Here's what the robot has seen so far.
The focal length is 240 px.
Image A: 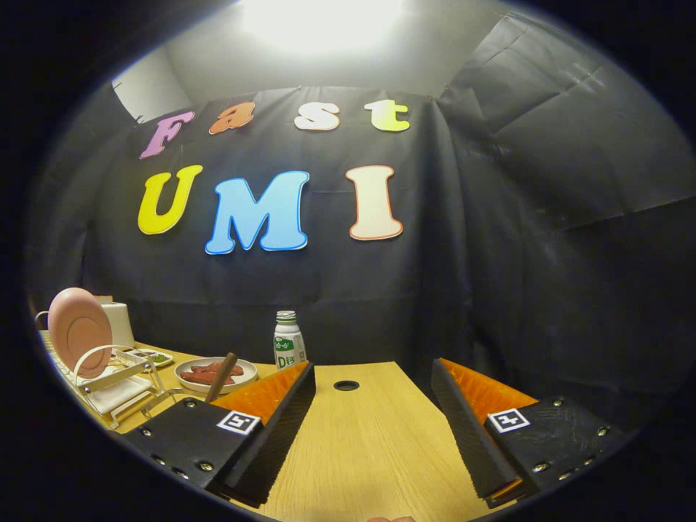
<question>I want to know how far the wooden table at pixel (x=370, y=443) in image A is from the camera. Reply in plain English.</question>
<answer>I'd estimate 9.2 inches.</answer>
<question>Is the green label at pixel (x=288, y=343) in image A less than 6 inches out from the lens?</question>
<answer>No.</answer>
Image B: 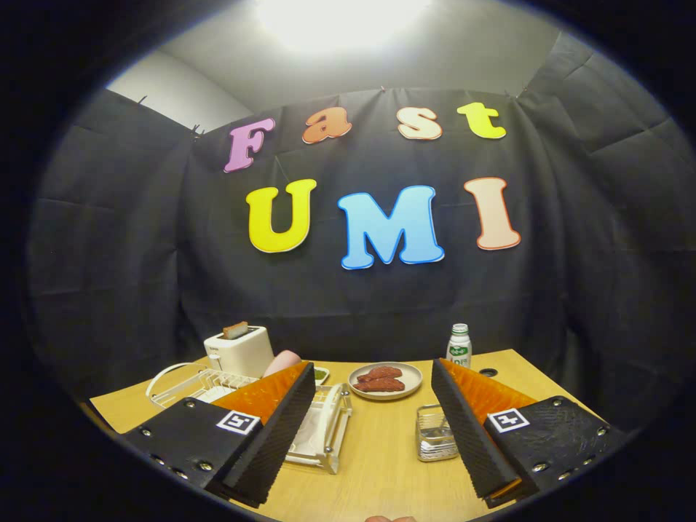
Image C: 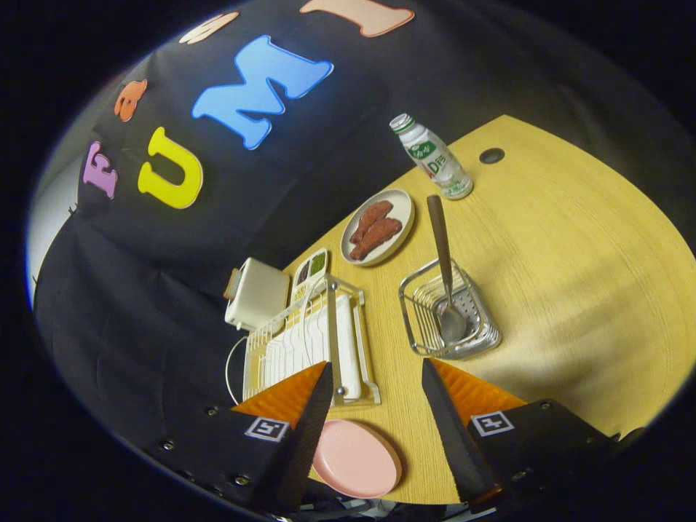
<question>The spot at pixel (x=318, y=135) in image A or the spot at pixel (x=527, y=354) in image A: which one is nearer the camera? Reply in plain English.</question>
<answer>The spot at pixel (x=527, y=354) in image A is closest.</answer>
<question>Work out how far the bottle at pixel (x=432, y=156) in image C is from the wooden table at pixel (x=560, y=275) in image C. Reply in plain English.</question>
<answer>About 10.6 inches apart.</answer>
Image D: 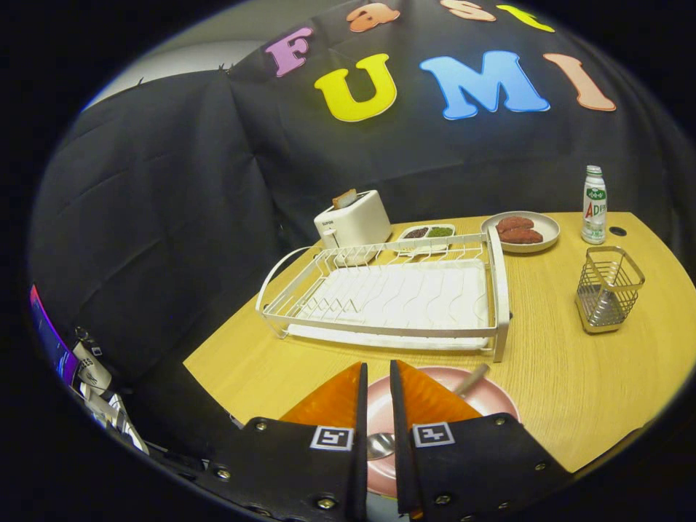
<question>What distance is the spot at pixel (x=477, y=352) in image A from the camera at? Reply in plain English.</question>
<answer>It's about 25.7 inches away.</answer>
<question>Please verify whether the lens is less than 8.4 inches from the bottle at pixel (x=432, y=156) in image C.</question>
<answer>No.</answer>
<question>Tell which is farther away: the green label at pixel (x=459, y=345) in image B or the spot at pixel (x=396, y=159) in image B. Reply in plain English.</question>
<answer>Looks like the spot at pixel (x=396, y=159) in image B.</answer>
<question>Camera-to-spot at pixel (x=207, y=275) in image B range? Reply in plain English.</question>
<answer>The camera is 35.8 inches from the spot at pixel (x=207, y=275) in image B.</answer>
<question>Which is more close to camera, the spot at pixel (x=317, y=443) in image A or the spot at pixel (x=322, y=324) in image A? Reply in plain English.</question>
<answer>The spot at pixel (x=317, y=443) in image A.</answer>
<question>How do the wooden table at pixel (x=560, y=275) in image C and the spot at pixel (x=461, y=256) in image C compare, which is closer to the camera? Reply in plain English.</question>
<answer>That would be the wooden table at pixel (x=560, y=275) in image C.</answer>
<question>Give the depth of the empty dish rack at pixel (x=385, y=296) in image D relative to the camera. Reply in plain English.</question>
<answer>Approximately 17.4 inches.</answer>
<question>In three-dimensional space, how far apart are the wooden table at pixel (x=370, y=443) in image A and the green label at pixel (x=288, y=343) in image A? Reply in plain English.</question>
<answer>They're about 9.4 inches apart.</answer>
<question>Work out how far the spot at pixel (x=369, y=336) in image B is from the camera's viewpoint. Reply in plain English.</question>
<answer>The camera is 31.4 inches from the spot at pixel (x=369, y=336) in image B.</answer>
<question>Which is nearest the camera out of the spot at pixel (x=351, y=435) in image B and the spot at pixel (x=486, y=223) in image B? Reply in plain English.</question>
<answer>The spot at pixel (x=351, y=435) in image B is nearer the lens.</answer>
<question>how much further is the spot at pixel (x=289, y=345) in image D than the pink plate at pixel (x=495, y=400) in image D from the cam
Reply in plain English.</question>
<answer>The spot at pixel (x=289, y=345) in image D is 9.9 inches farther back.</answer>
